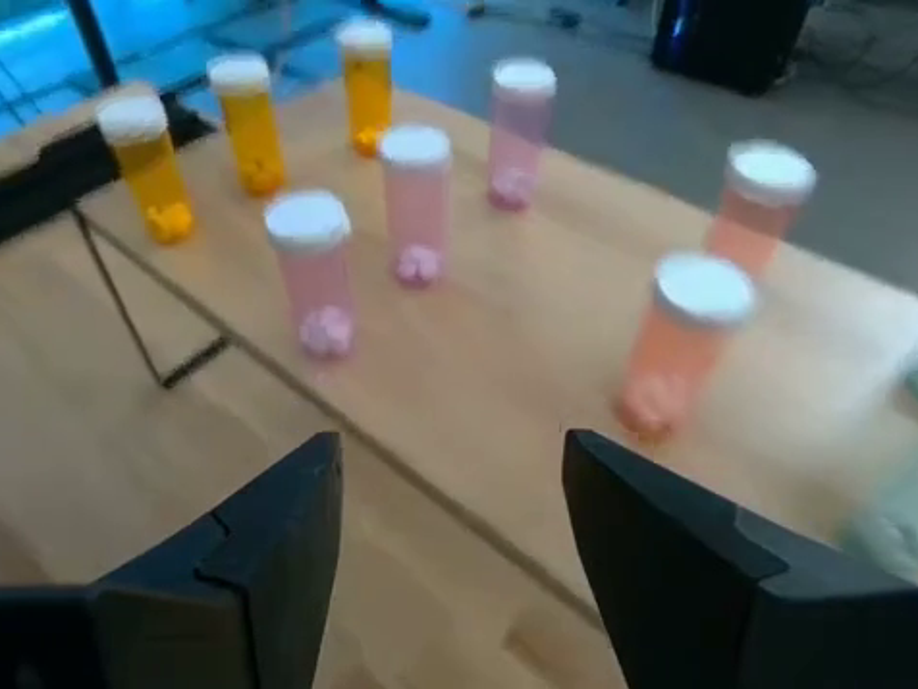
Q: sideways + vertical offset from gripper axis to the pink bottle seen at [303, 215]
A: The in-plane displacement from the gripper axis to the pink bottle seen at [303, 215] amounts to 4.3 centimeters left and 2.5 centimeters up.
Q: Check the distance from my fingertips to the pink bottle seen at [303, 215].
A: Around 11.9 centimeters to the pink bottle seen at [303, 215].
